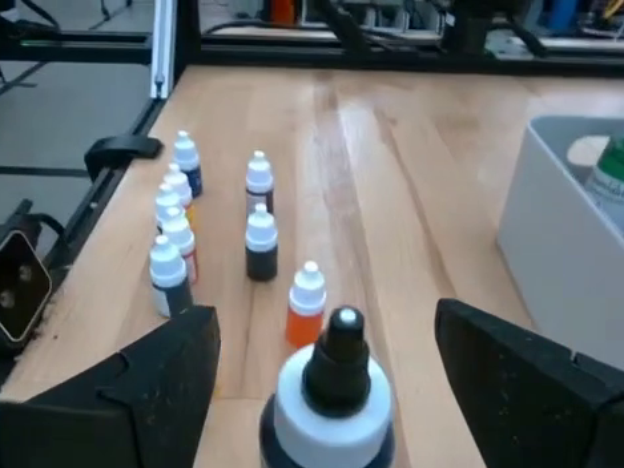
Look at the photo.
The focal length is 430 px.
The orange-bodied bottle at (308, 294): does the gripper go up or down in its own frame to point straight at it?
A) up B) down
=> B
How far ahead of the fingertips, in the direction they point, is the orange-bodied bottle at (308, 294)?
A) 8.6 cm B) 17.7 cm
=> A
